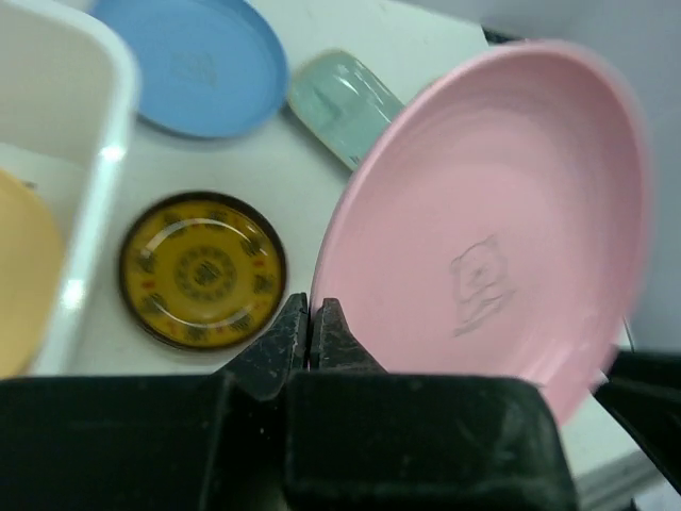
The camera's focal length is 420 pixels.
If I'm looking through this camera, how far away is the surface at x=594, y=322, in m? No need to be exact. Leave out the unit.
0.22
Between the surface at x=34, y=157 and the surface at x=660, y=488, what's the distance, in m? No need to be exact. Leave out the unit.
0.83
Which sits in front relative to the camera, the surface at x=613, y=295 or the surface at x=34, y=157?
surface at x=613, y=295
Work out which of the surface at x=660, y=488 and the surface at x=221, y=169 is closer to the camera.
surface at x=221, y=169
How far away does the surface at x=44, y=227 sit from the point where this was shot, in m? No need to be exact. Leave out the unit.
0.31
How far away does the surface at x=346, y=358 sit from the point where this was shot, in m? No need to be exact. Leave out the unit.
0.09
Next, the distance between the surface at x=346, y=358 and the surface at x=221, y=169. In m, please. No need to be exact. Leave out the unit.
0.38
